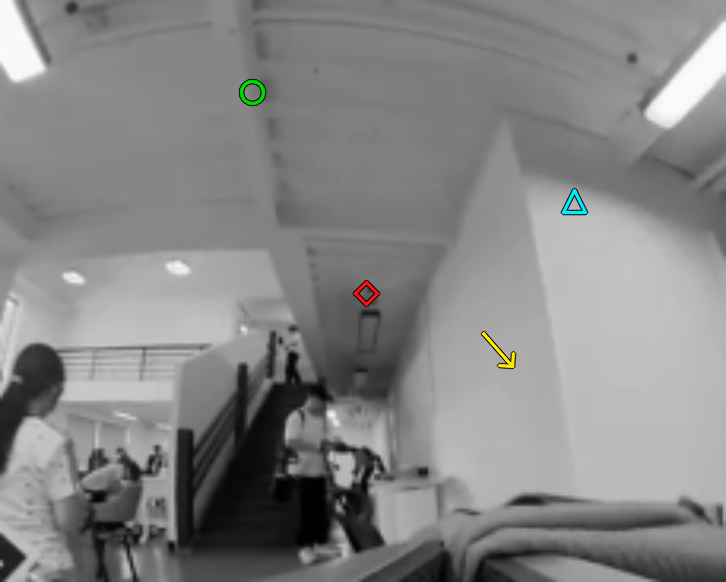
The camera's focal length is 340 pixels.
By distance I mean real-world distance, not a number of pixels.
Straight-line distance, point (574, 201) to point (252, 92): 1.60m.
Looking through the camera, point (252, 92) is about 1.62m away.
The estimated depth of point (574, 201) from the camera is 1.47m.
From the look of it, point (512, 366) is 1.46m from the camera.
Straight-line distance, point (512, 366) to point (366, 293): 2.39m.
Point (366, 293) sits 3.74m from the camera.
